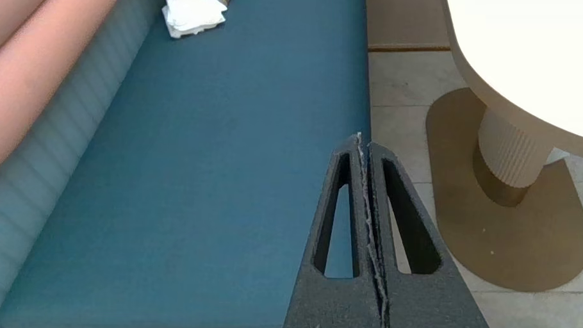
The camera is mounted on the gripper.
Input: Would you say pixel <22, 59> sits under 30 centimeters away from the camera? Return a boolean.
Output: false
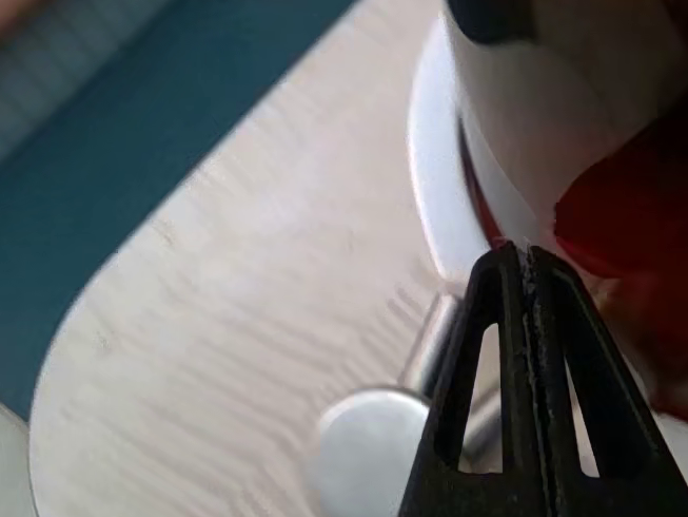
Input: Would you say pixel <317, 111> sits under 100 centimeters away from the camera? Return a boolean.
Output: true
